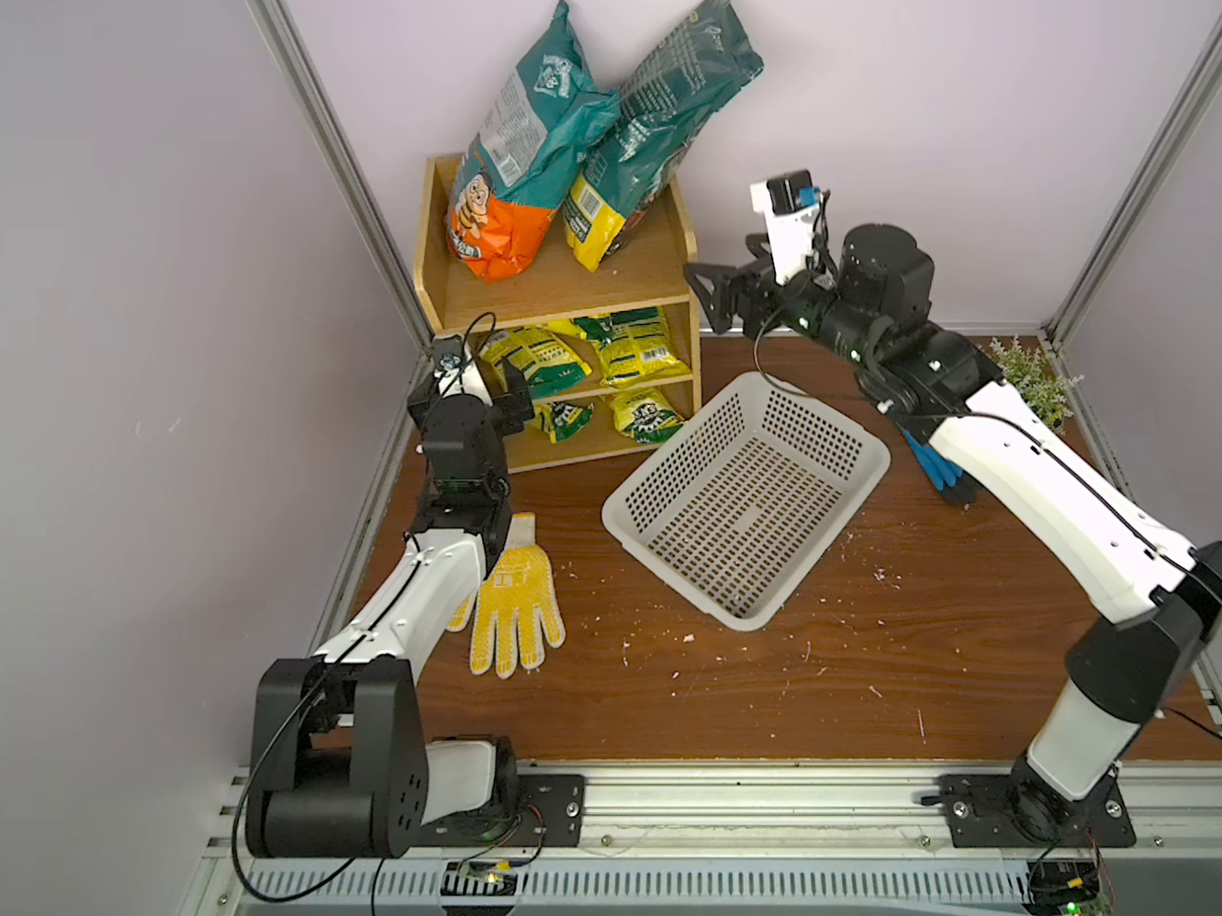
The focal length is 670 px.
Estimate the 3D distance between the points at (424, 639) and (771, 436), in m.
0.656
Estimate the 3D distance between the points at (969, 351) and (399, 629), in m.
0.481
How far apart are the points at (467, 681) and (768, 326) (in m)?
0.607
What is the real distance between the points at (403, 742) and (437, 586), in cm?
13.1
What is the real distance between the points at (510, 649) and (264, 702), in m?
0.464
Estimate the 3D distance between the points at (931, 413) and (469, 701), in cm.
68.4
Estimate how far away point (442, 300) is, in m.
0.828
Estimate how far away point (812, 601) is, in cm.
91.2
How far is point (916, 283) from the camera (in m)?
0.501
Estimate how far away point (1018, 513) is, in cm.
50.1
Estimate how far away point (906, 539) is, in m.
0.978
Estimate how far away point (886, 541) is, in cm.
96.8
